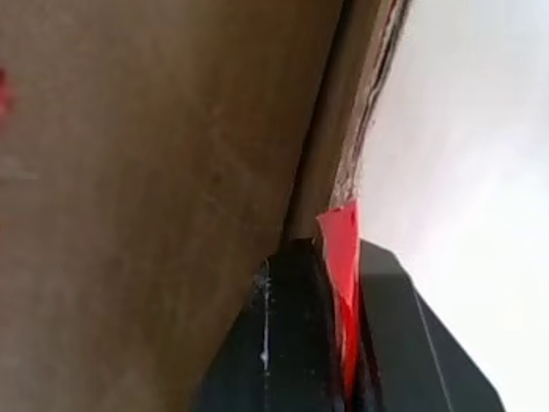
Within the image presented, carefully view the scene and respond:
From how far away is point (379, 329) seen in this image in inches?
2.63

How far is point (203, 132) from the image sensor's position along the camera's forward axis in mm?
95

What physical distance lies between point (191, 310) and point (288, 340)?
0.123 ft

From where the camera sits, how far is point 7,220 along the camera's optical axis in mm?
80

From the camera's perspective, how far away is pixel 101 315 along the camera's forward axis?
0.09 m

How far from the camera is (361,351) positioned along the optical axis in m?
0.07

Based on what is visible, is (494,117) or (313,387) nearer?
(313,387)

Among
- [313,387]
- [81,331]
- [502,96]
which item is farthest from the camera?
[502,96]

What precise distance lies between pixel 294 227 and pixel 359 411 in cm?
4.3

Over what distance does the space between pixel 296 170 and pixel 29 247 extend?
0.04 metres

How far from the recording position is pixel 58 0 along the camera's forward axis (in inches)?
2.90

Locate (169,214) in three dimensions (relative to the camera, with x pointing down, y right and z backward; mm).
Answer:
(1, -16, -95)

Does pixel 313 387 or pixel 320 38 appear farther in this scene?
pixel 320 38

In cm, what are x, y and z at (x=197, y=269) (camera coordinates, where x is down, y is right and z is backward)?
(1.0, -1.2, -10.0)

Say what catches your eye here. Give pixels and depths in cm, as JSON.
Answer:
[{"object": "red strip", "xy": [337, 261], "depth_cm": 7.3}]

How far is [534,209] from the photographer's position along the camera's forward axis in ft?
0.50

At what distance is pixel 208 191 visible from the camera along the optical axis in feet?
0.32

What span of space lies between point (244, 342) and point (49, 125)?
0.121 ft
